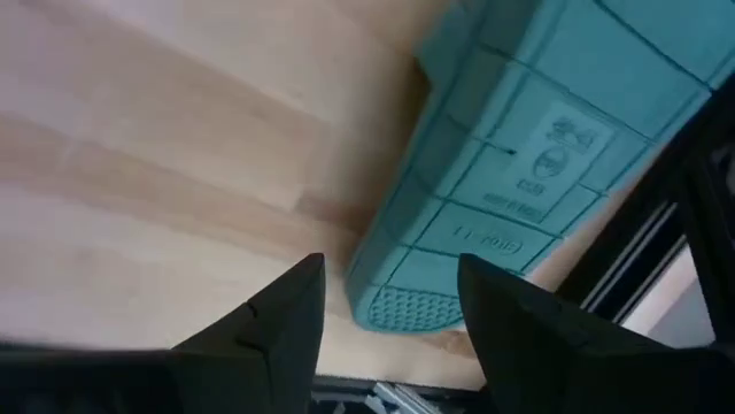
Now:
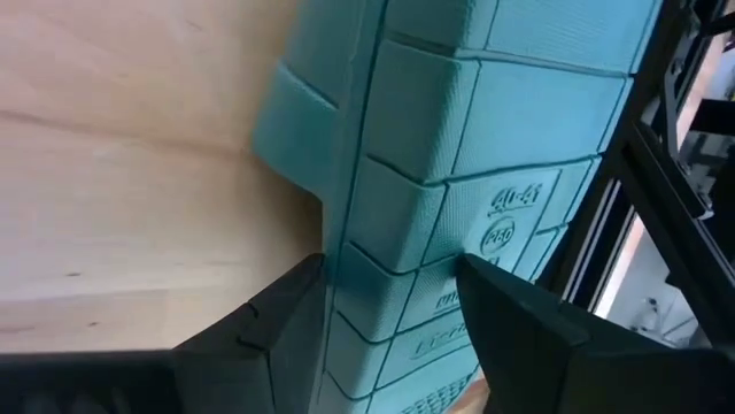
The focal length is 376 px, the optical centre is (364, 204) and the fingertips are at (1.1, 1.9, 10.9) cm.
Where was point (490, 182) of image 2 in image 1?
[557, 100]
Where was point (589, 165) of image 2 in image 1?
[643, 148]
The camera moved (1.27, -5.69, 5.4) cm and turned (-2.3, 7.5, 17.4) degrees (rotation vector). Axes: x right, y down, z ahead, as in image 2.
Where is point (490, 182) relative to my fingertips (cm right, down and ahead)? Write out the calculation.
Same point in image 1: (557, 100)
Lens distortion: small
With the camera's turn undone = (557, 100) rotated by (2.3, -7.5, -17.4) degrees = (462, 45)
Shift in y = 45 - 182 = -137 px
Pixels from centre = 45 - 204 = -159 px
Depth = (focal length * move down - pixels from centre * move ahead) / shift = (376 * (-5.69) - (-159) * 5.4) / (-137) = (-2139.44 - (-858.6)) / (-137) = -1280.84 / (-137) = 9.3 cm
Right of the camera = (x - centre x) * depth / focal length = (490 - 364) * 9.3 / 376 = 3.1 cm
Down from the camera = (y - centre y) * depth / focal length = (182 - 204) * 9.3 / 376 = -0.5 cm
Offset = (right, down, depth) - fingertips = (3.1, -0.5, 9.3) - (1.1, 1.9, 10.9) = (2.0, -2.4, -1.6) cm
If I closed now, would that point be between the fingertips? no
